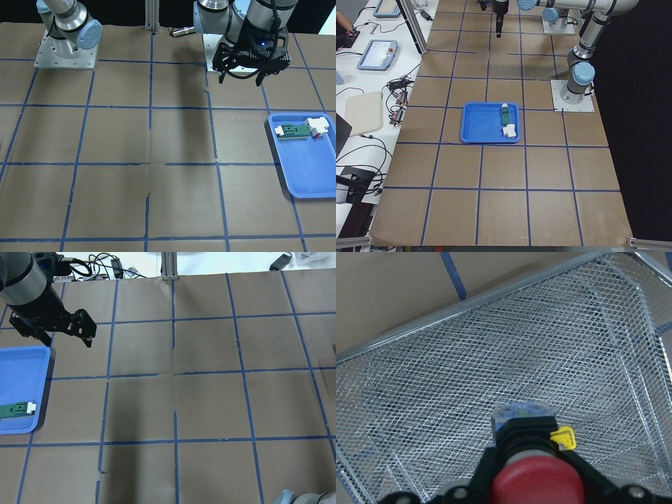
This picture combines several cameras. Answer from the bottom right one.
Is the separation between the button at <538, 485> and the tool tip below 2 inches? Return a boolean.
True

